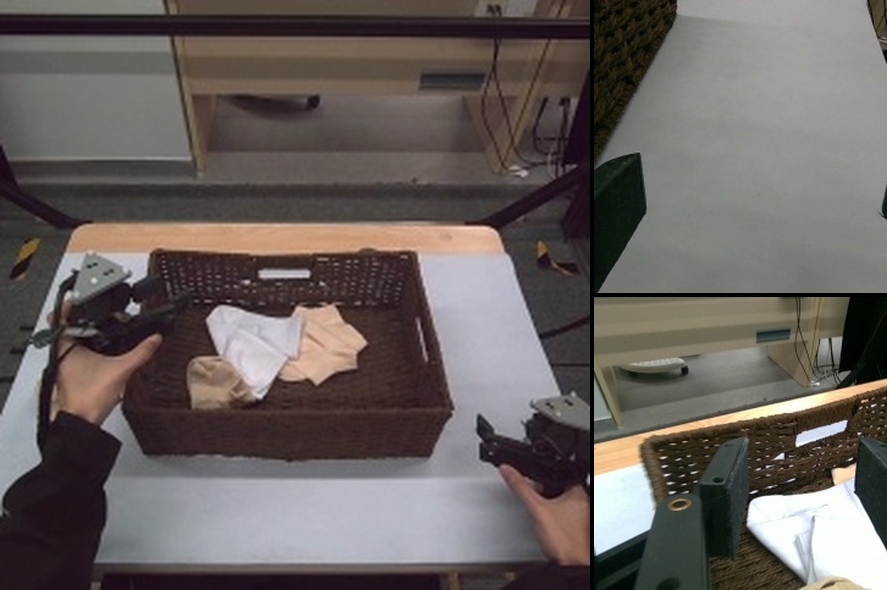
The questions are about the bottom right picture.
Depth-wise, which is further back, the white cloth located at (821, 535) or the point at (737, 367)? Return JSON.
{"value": "point at (737, 367)"}
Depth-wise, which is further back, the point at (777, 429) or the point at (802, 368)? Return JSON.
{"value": "point at (802, 368)"}
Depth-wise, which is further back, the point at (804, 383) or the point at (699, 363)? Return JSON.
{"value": "point at (699, 363)"}
